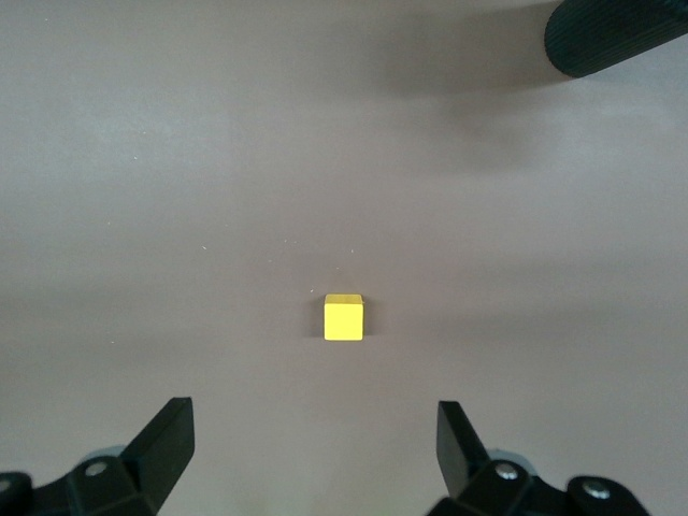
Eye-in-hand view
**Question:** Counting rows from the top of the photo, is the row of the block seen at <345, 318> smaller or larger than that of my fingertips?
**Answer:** Smaller

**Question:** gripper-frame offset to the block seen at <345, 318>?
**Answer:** 0.013 metres to the right, 0.058 metres down and 0.364 metres forward

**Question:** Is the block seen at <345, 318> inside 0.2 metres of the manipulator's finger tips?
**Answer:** No

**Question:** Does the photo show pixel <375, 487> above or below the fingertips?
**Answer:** Below

